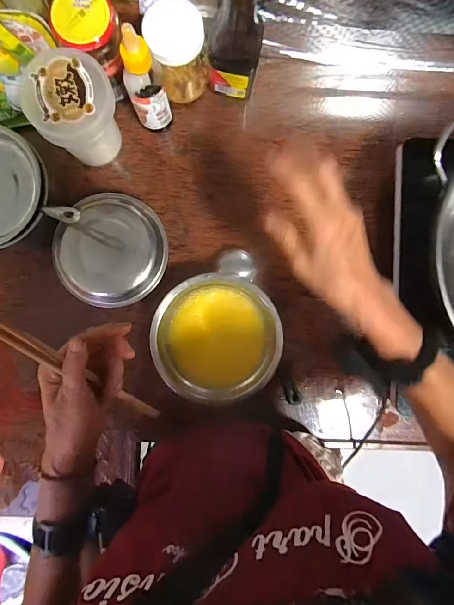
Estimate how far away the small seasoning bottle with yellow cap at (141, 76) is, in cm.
43.6
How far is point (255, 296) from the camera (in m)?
0.462
